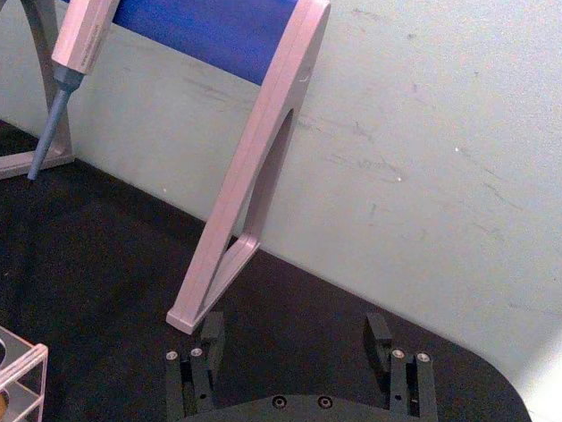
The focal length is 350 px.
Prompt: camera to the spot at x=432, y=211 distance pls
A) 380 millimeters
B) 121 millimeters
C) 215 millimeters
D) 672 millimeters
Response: A)

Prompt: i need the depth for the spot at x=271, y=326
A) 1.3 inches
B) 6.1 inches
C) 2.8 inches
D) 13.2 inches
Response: D)

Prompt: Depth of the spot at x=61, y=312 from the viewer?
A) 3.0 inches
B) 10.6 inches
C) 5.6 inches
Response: B)

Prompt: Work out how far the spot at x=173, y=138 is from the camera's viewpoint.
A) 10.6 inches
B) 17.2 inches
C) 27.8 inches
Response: B)

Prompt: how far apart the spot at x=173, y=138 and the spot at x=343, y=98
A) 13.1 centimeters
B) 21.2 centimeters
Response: B)

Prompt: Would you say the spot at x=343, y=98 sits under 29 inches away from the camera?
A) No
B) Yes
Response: B)

